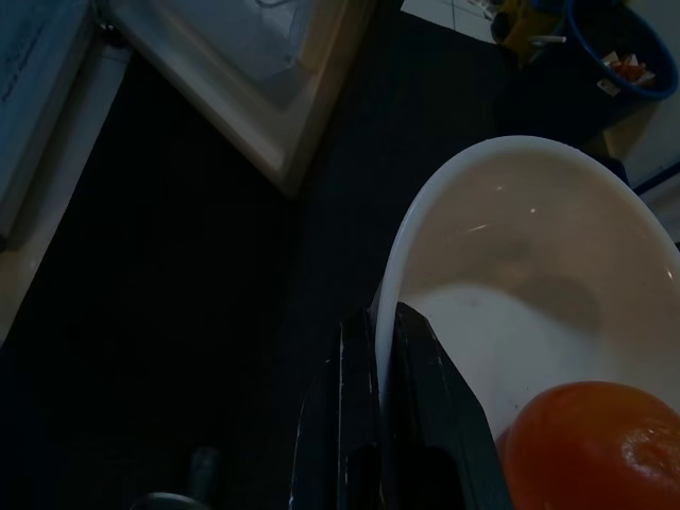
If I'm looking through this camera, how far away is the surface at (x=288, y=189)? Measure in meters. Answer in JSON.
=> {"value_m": 0.736}
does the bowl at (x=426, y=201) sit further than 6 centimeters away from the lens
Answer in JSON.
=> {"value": true}
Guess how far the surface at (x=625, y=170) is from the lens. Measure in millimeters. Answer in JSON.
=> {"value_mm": 1002}
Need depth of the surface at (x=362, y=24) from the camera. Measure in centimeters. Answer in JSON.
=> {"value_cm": 43.4}
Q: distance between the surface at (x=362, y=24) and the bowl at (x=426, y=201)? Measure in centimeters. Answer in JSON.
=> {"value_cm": 40.3}
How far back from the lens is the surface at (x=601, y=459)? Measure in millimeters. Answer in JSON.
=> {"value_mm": 99}
